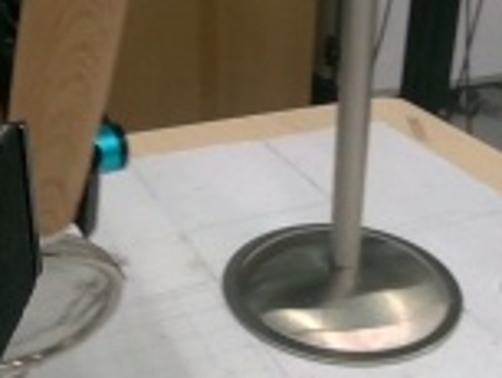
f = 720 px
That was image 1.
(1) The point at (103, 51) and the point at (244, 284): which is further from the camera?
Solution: point at (244, 284)
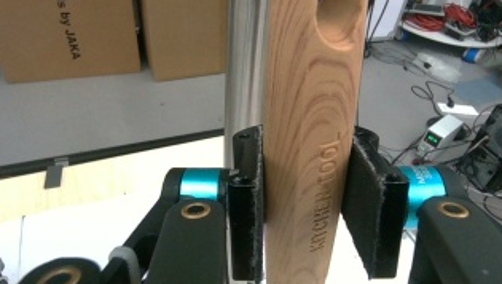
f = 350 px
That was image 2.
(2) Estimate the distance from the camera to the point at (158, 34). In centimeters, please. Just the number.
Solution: 167.8
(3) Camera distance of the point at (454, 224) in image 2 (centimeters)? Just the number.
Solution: 6.5
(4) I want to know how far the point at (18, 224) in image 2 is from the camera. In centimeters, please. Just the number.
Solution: 44.5
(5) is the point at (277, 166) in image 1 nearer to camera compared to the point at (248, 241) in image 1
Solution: No.
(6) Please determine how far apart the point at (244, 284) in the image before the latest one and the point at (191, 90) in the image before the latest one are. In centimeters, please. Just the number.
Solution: 164.3
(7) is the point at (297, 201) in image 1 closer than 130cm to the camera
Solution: Yes.
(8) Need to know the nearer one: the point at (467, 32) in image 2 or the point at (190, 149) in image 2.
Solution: point at (190, 149) in image 2
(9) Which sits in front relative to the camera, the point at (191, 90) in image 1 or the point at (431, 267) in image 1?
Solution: point at (431, 267) in image 1
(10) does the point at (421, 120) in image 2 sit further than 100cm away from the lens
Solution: Yes.
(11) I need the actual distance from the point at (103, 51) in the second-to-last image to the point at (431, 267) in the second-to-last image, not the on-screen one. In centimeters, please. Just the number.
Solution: 36.4
